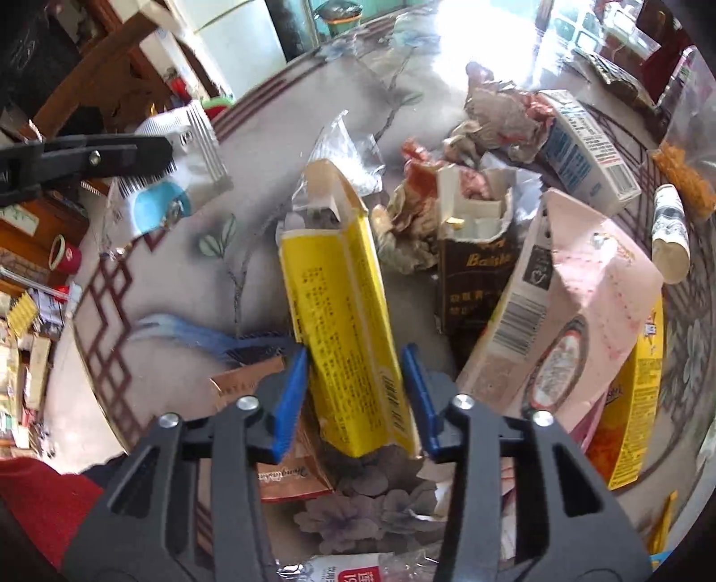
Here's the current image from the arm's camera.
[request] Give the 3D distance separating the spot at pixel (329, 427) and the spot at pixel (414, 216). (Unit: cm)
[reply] ~11 centimeters
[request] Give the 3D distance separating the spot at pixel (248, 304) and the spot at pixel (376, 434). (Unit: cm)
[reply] ~12 centimeters
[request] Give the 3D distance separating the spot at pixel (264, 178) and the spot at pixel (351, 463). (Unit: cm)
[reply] ~22 centimeters
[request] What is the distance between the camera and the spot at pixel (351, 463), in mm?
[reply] ~144 millimeters
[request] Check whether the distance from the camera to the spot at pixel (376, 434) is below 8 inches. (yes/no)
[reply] yes
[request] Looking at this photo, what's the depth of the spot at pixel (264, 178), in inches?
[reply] ~8 inches
